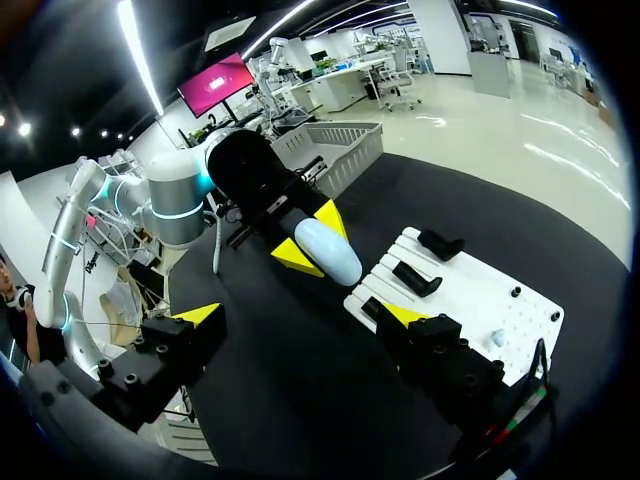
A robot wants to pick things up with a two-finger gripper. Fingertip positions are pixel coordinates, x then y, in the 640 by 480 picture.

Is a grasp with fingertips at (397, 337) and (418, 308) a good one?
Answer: No

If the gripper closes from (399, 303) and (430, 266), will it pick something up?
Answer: Yes

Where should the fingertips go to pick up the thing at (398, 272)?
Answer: [[406, 296], [424, 271]]

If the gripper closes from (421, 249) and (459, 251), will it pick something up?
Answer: No

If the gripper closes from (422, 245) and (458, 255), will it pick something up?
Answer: No

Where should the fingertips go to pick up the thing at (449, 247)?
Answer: [[412, 243], [467, 257]]

